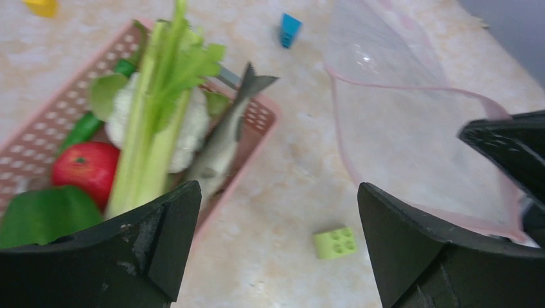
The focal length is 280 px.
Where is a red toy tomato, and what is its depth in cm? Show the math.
Pixel: (87, 167)
Endpoints: (54, 161), (113, 179)
Span in pixels = √((113 - 54)² + (179 - 161)²) = 62 px
True span ≈ 5.9 cm
Distance from the camera = focal length × true span / span in pixels = 280 × 5.9 / 62 = 26.6 cm
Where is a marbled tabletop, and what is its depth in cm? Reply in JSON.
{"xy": [283, 174], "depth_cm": 38.1}
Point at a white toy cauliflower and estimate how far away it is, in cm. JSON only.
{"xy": [193, 131], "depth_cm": 31.7}
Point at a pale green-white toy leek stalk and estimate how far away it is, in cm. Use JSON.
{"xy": [151, 141], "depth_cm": 26.5}
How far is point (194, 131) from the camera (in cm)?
31.8
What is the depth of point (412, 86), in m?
0.444
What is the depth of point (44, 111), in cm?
27.9
